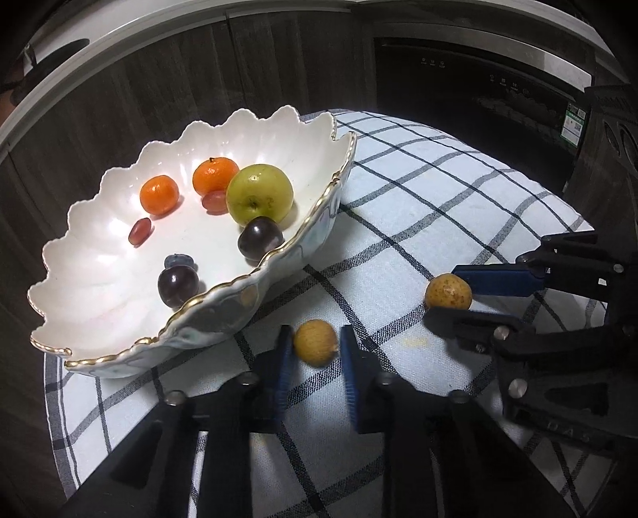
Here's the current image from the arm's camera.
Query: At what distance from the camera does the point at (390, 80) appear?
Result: Along the camera's viewing axis, the point at (390, 80) is 525 millimetres out.
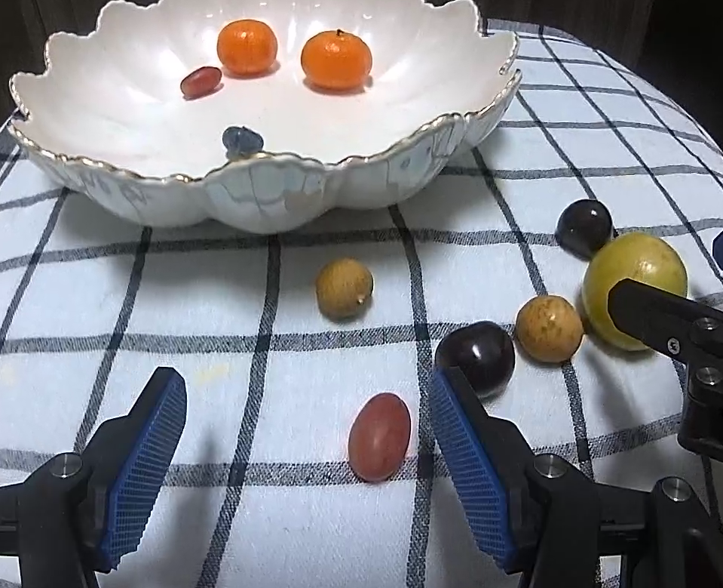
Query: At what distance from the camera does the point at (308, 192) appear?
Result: Along the camera's viewing axis, the point at (308, 192) is 153 millimetres out.
